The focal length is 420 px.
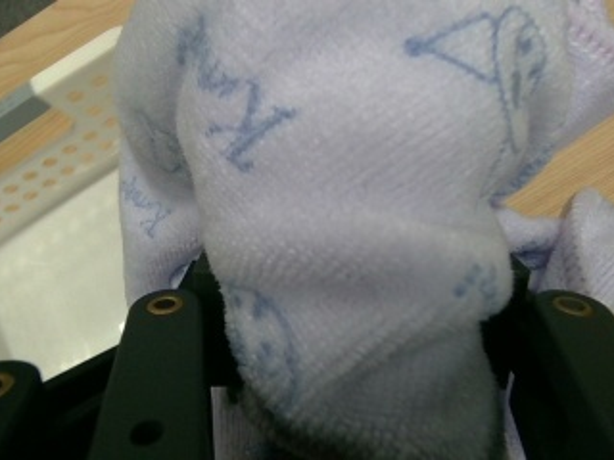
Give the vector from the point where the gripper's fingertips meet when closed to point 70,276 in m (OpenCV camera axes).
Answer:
(-0.168, 0.030, 0.166)

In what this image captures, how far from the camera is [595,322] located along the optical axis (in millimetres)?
67

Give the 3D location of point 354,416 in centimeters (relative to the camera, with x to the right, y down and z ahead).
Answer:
(0.8, 3.1, 6.8)

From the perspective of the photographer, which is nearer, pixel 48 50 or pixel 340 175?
pixel 340 175

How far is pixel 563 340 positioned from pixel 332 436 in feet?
0.128

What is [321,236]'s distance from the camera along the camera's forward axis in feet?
0.203

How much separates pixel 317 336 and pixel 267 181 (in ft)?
0.084

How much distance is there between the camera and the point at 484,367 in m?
0.076

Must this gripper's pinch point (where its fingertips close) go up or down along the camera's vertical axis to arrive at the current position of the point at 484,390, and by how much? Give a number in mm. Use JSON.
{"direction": "down", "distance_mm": 27}

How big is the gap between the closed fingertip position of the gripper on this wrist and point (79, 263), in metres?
0.233

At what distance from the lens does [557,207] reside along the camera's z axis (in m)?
0.249

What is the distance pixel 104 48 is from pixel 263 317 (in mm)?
186

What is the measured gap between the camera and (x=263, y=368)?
70 millimetres

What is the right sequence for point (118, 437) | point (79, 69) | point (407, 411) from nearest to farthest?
point (118, 437), point (407, 411), point (79, 69)

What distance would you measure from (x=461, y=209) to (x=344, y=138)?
0.90 inches

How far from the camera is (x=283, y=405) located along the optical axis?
70 millimetres

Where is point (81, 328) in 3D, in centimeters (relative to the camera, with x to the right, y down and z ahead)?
(-14.9, 6.5, 27.2)

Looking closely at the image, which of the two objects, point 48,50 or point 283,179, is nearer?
point 283,179

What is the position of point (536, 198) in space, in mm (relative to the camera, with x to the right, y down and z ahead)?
(138, -19, 251)

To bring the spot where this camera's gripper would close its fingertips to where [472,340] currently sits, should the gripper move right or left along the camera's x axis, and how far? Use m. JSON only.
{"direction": "right", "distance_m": 0.021}

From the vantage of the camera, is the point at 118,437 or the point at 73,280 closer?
the point at 118,437

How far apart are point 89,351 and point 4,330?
0.065 m

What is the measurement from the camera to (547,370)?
6.4cm

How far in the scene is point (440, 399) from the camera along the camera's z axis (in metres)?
0.070

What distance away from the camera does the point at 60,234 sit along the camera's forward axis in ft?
0.927

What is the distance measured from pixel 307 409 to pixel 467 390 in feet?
0.092

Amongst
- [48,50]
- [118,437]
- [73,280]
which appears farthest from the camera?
[48,50]
